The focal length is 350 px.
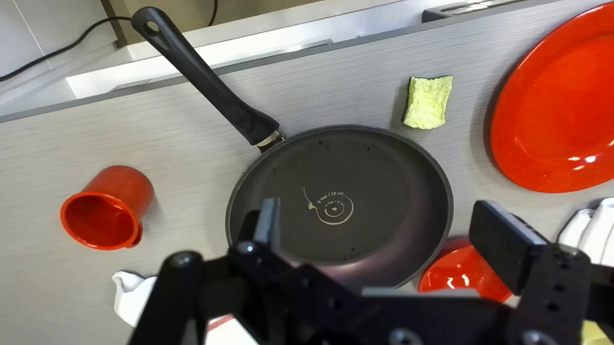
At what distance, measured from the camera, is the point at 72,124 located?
0.47 meters

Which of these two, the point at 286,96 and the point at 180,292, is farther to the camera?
the point at 286,96

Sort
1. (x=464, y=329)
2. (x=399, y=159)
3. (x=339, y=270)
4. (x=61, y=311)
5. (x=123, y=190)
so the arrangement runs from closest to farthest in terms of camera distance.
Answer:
(x=464, y=329) → (x=123, y=190) → (x=399, y=159) → (x=339, y=270) → (x=61, y=311)

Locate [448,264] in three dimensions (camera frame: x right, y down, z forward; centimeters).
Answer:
(23.7, 15.4, 58.7)

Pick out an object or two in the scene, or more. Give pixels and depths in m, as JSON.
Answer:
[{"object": "mug", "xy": [108, 208], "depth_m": 0.498}, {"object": "sponge", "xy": [428, 103], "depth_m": 0.445}, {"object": "countertop", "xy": [197, 144], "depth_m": 0.479}]

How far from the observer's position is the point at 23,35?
809mm

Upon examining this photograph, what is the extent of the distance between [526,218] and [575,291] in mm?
554

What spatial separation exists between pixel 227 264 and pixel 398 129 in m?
0.40

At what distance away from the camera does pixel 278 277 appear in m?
0.10

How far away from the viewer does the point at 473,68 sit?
43.7 cm

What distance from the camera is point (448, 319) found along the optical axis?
89mm

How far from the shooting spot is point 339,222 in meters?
0.55

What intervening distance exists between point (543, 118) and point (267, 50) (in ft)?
2.08

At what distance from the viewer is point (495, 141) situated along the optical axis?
476mm

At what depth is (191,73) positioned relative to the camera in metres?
0.35

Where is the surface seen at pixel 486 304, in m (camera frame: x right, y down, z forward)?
(0.049, 0.036, 0.095)

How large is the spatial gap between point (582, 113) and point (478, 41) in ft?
0.61

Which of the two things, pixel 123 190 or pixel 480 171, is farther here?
pixel 480 171
